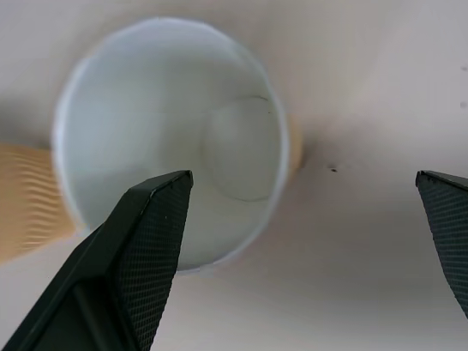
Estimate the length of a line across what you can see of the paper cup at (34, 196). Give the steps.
Real span: about 5.3 cm
Opposite edges: (34, 149), (34, 249)
Apparent span = 249 - 149 = 100 px
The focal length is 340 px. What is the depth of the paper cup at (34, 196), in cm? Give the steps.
Depth = focal length * real span / apparent span = 340 * 5.3 / 100 = 18.0 cm
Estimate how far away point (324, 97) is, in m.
0.176
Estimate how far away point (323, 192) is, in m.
0.177
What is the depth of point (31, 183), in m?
0.162
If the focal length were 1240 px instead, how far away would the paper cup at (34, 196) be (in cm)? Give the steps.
Depth = focal length * real span / apparent span = 1240 * 5.3 / 100 = 65.7 cm
